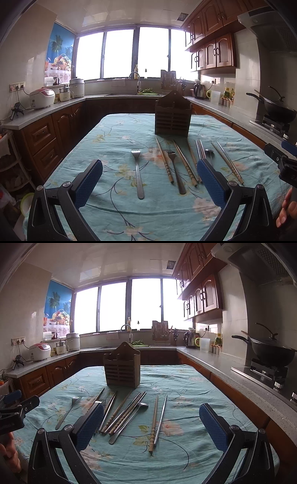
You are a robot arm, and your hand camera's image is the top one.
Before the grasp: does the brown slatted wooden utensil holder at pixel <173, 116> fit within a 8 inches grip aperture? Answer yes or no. Yes.
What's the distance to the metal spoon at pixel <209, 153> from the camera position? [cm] Roughly 34.5 centimeters.
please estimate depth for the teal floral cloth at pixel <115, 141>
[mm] The camera is 414 millimeters from the teal floral cloth at pixel <115, 141>.
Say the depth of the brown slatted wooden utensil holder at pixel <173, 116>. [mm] It's about 446 millimeters away.
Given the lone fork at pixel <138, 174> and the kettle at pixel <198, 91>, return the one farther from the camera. The kettle is further away.
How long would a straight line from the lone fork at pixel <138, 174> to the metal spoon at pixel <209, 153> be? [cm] Roughly 24.6 centimeters in a straight line.
